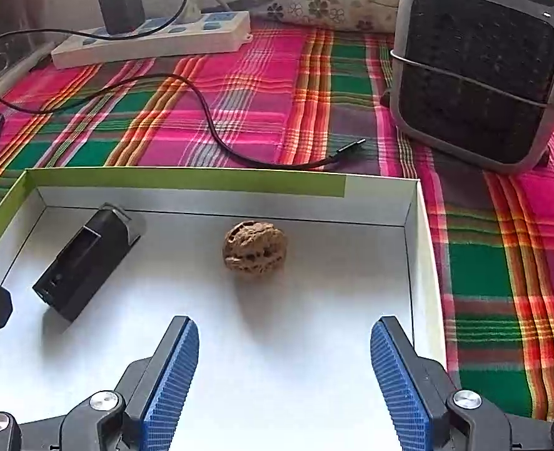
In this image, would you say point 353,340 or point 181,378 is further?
point 353,340

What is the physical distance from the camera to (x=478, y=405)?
7.1 centimetres

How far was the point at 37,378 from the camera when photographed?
15.4cm

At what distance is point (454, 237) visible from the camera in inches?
7.98

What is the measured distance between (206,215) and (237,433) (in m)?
0.12

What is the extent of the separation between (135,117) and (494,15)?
0.913ft

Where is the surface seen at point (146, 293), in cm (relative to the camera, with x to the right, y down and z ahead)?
(-6.6, 3.4, 18.7)

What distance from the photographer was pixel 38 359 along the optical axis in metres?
0.16

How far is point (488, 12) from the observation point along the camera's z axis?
0.17 m

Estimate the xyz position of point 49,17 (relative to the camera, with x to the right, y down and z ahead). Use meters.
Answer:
(-0.378, -0.344, 0.489)

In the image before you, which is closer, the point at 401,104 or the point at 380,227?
the point at 380,227

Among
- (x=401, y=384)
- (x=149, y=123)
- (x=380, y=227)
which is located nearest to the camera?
(x=401, y=384)

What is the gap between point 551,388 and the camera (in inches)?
5.39

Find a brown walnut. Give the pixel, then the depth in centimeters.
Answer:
[254, 245], 17.4 centimeters

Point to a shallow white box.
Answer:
(84, 366)

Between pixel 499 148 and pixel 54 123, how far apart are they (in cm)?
37.3

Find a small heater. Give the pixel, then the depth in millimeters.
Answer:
(484, 65), 188 millimeters

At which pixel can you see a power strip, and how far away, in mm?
(153,43), 380 mm

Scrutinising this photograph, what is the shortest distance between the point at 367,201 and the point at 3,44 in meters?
0.59

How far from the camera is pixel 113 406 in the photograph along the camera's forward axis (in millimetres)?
73

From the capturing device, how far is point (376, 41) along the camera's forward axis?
0.39m
